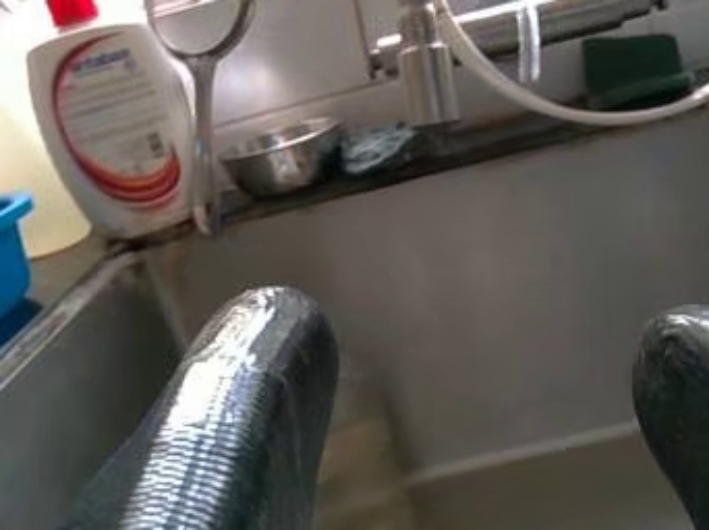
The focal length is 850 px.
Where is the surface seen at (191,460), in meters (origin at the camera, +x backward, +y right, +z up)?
(-0.064, -0.012, -0.015)

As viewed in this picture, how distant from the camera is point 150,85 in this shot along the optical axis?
1.758 ft

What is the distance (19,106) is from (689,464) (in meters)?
0.545

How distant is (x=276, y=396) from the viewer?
74 mm

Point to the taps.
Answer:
(575,11)

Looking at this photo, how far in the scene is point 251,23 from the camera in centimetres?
57.4

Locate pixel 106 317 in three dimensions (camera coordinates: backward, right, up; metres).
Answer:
(-0.498, -0.143, -0.030)

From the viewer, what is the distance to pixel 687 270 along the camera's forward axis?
53.5cm

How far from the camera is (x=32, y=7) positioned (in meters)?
0.546

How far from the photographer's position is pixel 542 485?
56.1 centimetres

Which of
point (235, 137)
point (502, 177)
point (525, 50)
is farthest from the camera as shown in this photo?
point (235, 137)

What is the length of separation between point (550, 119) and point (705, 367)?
0.455 m

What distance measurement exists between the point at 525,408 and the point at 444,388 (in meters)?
0.060

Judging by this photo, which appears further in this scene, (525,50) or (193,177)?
(193,177)

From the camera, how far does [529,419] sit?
582 mm

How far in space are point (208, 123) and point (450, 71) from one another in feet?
0.835

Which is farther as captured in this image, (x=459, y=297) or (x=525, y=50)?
(x=459, y=297)

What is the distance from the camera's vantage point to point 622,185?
0.520 m
